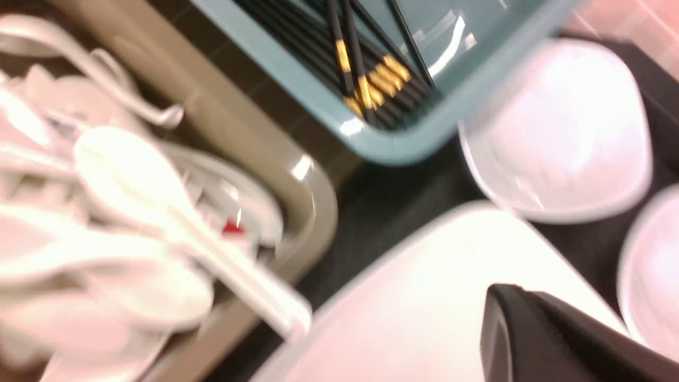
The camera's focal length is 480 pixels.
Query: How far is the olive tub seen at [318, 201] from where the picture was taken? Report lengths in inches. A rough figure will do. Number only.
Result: 10
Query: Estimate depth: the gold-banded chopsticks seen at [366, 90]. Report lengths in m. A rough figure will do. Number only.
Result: 0.32
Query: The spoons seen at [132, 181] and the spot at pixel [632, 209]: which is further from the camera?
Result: spot at pixel [632, 209]
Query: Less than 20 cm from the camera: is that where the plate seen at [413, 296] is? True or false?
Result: false
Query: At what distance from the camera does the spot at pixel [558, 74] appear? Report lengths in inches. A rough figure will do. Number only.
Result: 14
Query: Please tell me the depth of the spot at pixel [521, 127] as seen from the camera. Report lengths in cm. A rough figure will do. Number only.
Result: 35
